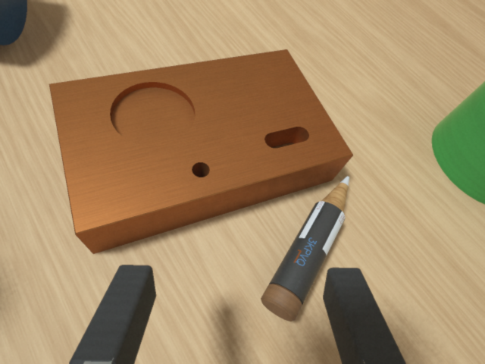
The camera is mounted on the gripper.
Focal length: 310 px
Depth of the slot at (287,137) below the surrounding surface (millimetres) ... 16
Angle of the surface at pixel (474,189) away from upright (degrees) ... 0
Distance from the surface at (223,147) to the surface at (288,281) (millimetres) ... 75
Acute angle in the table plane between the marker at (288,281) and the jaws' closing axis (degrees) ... 58
